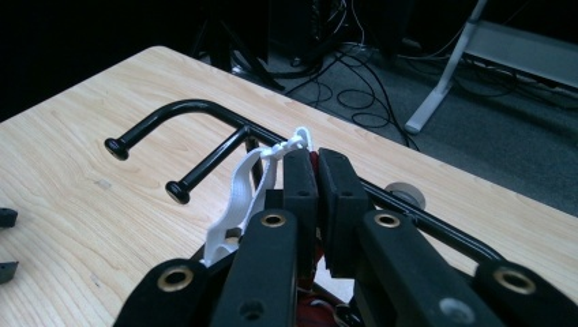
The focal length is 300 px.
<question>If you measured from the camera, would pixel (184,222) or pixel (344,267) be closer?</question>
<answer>Pixel (344,267)</answer>
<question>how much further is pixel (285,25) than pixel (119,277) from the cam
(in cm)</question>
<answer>125.5 centimeters</answer>
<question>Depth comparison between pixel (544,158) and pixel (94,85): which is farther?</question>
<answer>Pixel (544,158)</answer>
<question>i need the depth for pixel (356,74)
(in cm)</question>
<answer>162.9 centimeters</answer>
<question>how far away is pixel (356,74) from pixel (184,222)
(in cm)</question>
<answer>149.3 centimeters</answer>
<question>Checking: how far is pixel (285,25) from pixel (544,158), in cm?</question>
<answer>132.6 centimeters</answer>
